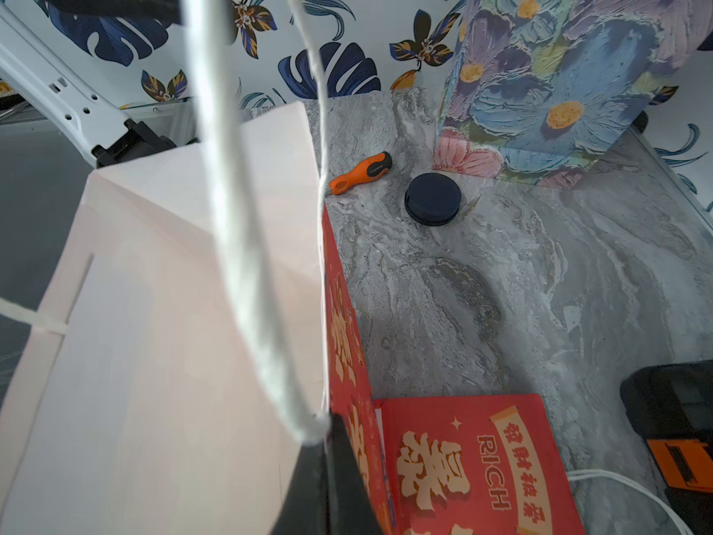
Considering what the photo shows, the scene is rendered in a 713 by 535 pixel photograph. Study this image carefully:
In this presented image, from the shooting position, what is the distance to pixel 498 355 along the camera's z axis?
14.98 inches

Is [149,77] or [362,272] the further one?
[149,77]

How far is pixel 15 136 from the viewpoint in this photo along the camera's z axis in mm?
531

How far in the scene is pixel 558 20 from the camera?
0.326 metres

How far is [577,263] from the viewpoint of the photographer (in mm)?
441

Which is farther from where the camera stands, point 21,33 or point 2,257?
point 2,257

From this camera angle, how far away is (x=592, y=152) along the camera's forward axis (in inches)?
17.21

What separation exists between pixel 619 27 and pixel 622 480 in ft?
1.364

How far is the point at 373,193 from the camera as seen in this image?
48.9cm

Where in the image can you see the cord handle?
(236, 231)

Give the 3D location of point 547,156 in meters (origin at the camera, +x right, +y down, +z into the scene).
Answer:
(0.269, -0.148, 0.454)

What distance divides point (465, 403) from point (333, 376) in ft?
0.986

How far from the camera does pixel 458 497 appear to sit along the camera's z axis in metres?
0.312

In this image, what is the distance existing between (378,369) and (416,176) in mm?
279

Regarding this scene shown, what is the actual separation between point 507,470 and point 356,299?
23.1 cm

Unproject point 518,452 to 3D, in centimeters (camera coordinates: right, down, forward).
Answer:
(16.4, 17.7, 32.8)

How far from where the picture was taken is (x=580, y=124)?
0.408 meters

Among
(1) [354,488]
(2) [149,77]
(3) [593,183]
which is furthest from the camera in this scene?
(2) [149,77]
